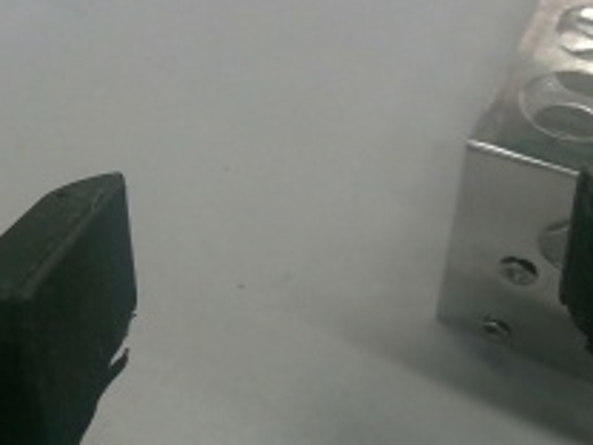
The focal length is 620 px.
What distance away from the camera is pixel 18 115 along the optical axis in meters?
0.24

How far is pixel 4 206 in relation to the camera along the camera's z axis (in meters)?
0.22

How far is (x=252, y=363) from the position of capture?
17.4 cm

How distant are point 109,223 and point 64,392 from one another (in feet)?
0.08

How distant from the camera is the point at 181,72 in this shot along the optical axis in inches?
9.74

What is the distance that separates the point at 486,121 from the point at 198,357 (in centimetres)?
10.4

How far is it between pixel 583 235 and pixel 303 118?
14.6 cm

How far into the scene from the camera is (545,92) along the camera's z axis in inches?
4.79

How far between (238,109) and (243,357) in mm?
99

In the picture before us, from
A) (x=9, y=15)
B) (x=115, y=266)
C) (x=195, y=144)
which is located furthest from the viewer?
(x=9, y=15)

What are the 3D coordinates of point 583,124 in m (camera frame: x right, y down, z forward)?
(0.054, -0.019, 0.116)

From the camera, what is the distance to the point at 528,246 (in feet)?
0.43

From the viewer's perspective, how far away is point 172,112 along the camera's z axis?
0.23 meters

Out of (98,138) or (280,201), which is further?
(98,138)

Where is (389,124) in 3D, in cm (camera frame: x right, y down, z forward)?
(3.3, -3.5, 22.0)

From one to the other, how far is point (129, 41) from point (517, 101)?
0.19 m

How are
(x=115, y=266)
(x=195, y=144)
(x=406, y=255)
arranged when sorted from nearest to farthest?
(x=115, y=266)
(x=406, y=255)
(x=195, y=144)

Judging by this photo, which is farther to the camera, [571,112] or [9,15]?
[9,15]

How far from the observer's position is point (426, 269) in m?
0.18

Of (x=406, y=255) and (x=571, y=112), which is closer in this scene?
(x=571, y=112)

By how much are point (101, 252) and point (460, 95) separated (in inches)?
6.70

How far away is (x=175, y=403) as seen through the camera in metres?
0.17

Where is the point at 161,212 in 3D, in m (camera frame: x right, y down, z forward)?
(-0.045, -0.003, 0.208)
